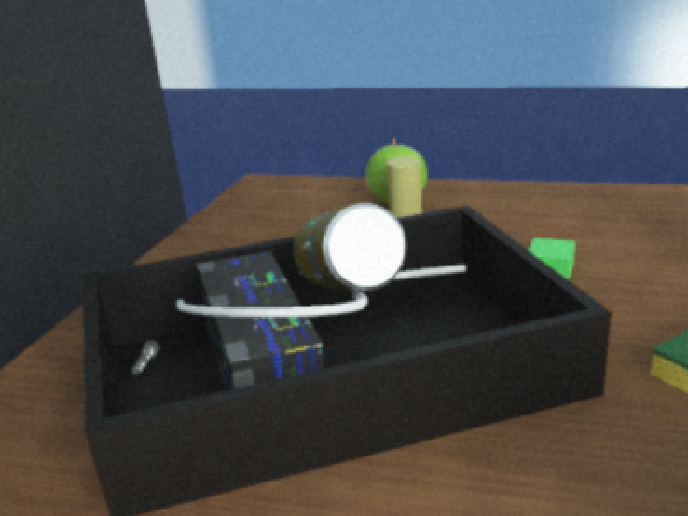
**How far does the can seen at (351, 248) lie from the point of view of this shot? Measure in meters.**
About 0.600 m

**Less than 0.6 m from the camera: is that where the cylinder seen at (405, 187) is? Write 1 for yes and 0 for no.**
0

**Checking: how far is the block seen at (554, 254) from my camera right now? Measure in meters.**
About 0.806 m

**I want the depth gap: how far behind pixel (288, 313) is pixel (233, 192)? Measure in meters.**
About 0.569 m

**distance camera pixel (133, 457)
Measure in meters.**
About 0.512 m

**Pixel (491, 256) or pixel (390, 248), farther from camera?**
Pixel (491, 256)

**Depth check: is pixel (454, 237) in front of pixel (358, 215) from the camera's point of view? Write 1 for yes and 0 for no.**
0

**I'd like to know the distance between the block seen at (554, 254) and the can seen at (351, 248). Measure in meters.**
About 0.294 m

